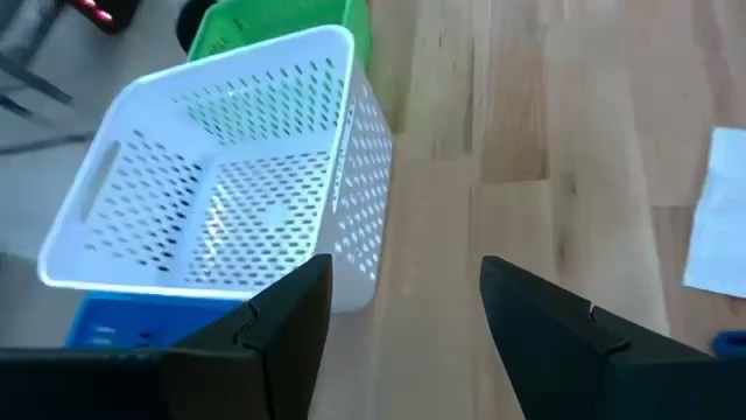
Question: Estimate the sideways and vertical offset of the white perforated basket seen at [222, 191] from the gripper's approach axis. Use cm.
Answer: Left 13.6 cm, down 3.4 cm.

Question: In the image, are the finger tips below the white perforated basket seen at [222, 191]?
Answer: Yes.

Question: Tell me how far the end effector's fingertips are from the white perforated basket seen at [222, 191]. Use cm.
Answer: About 24.4 cm.

